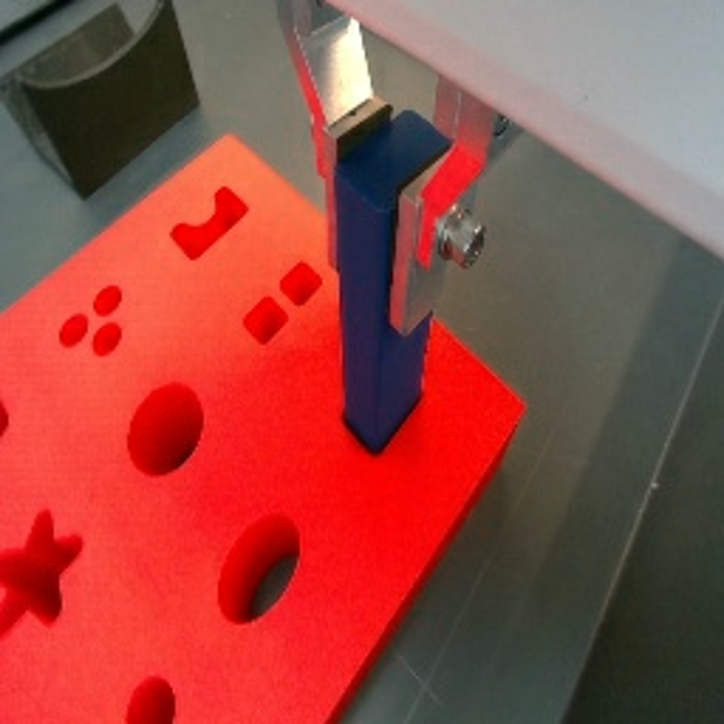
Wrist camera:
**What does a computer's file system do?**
A file system organizes how data is stored, named and retrieved on a storage device.

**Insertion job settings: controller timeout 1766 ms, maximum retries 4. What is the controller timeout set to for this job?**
The controller timeout is set to 1766 ms.

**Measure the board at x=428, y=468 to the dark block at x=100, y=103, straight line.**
12.4 inches

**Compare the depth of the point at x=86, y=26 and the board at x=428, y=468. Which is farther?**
the point at x=86, y=26

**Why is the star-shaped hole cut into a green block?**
The star-shaped hole is actually cut into a red block, not a green one.

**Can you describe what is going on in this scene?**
A metal gripper is holding a long piece upright at a hole in a block that has cutouts of various shapes, including round holes and a star. The block rests on a grey surface, and a dark object with a curved top stands in the background.

